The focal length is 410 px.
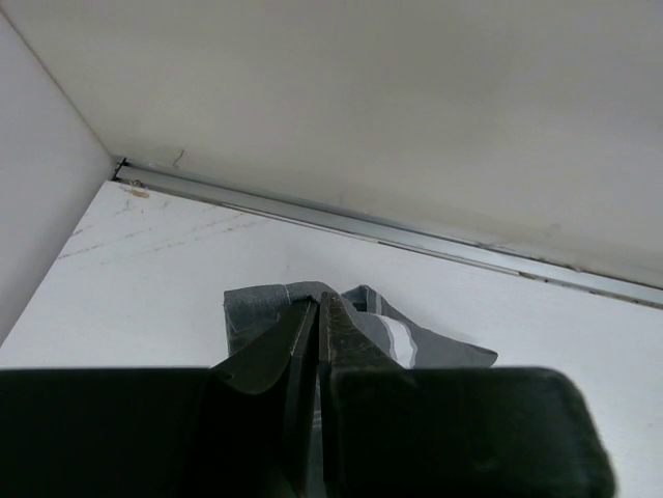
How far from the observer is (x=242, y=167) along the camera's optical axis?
1.771 feet

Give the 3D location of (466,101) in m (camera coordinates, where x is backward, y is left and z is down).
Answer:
(-0.364, -0.120, -0.139)

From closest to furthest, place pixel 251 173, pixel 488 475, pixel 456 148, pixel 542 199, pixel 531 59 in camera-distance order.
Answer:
pixel 488 475
pixel 531 59
pixel 456 148
pixel 542 199
pixel 251 173

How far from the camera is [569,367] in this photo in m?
0.47

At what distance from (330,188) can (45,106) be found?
354 millimetres

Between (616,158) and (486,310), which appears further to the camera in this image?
(486,310)

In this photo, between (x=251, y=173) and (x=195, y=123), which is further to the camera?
(x=251, y=173)

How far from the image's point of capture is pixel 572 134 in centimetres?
36.7

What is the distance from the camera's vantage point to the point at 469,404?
32 mm

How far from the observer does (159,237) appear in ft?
1.76

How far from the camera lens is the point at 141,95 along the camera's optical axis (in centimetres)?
46.5

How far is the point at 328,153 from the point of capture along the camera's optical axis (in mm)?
473

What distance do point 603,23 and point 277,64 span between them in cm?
26.3

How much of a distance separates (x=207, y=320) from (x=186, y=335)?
0.096ft

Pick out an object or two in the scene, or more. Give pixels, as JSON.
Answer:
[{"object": "cloth", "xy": [435, 349]}]

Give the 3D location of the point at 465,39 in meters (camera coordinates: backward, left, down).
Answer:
(-0.317, -0.103, -0.169)

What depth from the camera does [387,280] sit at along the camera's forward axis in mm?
510

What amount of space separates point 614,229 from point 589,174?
101mm
